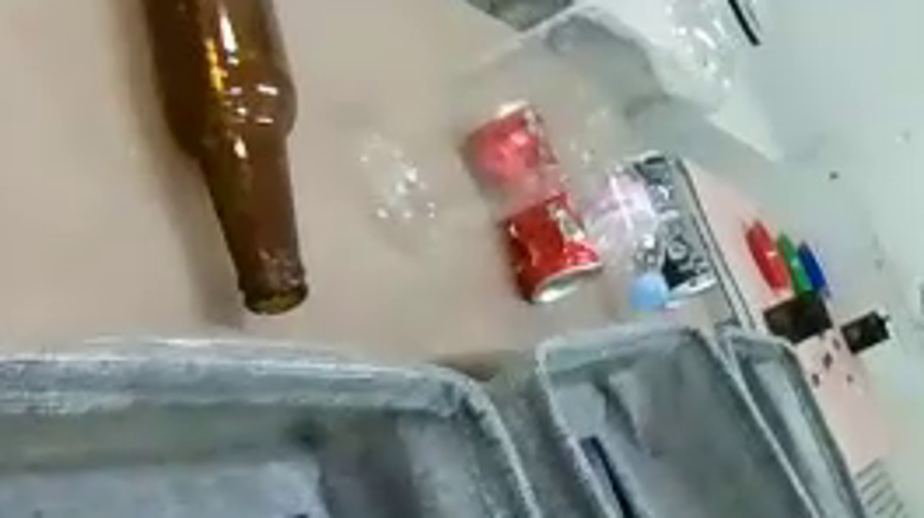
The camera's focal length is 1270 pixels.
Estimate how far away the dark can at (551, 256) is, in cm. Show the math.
Physical size ≈ 5.7 cm
Edges: (526, 206), (567, 287)
Size in pixels = sqrt((567 - 526)^2 + (287 - 206)^2) = 91 px
Distance from the camera = focal length * physical size / size in pixels = 1270 * 5.7 / 91 = 79.5 cm
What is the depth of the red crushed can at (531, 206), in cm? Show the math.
Physical size ≈ 11.4 cm
Edges: (494, 120), (566, 287)
Size in pixels = sqrt((566 - 494)^2 + (287 - 120)^2) = 182 px
Distance from the camera = focal length * physical size / size in pixels = 1270 * 11.4 / 182 = 79.5 cm
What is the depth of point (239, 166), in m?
0.469
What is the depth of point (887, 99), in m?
3.265
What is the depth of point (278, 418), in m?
0.412
